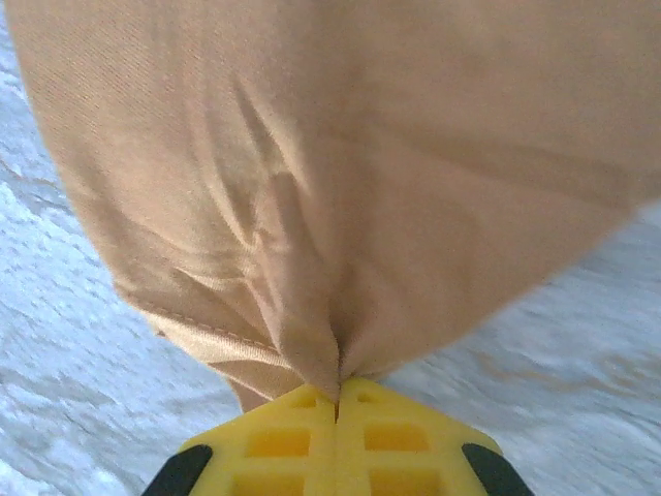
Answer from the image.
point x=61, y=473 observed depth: 12.9 centimetres.
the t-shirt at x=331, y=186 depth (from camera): 8.4 centimetres.
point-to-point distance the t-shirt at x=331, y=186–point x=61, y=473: 13.0 centimetres.
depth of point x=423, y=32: 7.2 centimetres.
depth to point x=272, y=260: 9.0 centimetres.
